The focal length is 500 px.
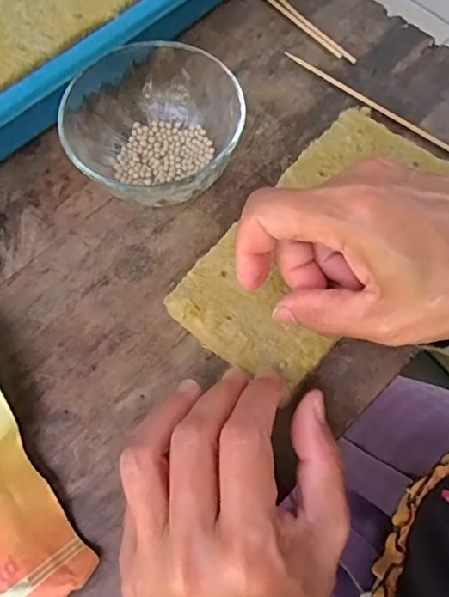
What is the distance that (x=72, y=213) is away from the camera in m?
0.280

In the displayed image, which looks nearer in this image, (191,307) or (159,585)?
(159,585)

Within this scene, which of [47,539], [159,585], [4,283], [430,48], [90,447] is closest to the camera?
[159,585]

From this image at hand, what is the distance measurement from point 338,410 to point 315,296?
0.062m

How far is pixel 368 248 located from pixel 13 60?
205mm

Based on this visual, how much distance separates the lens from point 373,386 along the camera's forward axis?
0.239m

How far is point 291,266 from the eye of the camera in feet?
0.736

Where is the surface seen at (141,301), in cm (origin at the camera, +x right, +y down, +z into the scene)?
(-4.3, 0.2, 26.1)

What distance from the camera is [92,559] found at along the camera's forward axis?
0.212m

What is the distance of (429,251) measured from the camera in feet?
0.569

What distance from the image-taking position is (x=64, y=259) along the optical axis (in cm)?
27.1

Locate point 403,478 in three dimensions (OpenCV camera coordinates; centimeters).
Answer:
(15.9, 15.9, 44.4)

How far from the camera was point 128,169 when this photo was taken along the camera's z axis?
0.275m

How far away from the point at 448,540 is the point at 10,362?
261 millimetres

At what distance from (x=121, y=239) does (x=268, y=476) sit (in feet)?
0.507

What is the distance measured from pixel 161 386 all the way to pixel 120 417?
0.024 meters

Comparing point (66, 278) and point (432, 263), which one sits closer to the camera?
point (432, 263)

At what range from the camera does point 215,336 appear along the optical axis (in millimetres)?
231

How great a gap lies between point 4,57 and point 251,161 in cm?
13.9

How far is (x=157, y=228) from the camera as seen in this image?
0.276 m

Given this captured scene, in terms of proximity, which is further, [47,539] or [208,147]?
[208,147]

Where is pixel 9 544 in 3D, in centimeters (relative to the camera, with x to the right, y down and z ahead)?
(-8.5, 9.7, 20.2)

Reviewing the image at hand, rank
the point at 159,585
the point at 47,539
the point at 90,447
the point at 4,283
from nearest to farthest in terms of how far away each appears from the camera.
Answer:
the point at 159,585, the point at 47,539, the point at 90,447, the point at 4,283
